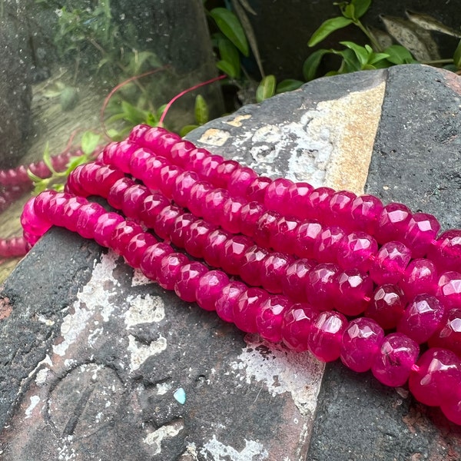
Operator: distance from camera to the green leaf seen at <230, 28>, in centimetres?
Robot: About 25 cm.
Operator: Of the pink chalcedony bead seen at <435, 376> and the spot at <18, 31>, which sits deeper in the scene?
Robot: It would be the spot at <18, 31>.
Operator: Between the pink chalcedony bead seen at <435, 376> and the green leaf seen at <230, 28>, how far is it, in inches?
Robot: ~6 in
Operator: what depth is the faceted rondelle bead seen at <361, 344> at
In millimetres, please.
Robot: Roughly 124 mm.
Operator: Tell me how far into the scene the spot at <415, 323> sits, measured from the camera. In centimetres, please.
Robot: The camera is 12 cm from the spot at <415, 323>.
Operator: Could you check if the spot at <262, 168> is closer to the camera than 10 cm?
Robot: Nope
